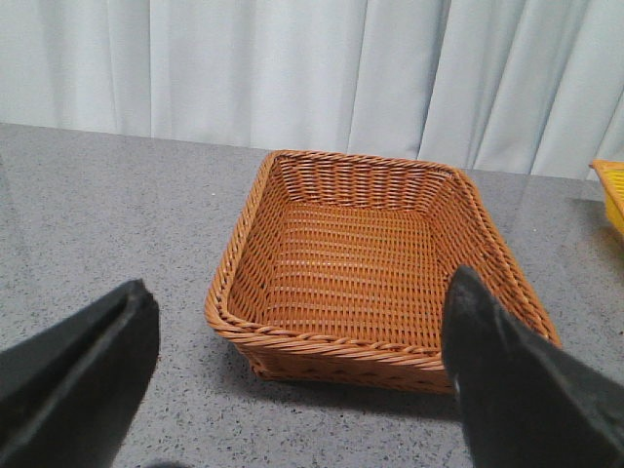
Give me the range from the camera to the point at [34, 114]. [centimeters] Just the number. 75.9
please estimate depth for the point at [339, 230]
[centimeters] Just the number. 54.4
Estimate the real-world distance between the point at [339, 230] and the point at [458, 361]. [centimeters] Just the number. 44.4
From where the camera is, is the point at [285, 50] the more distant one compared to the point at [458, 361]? Yes
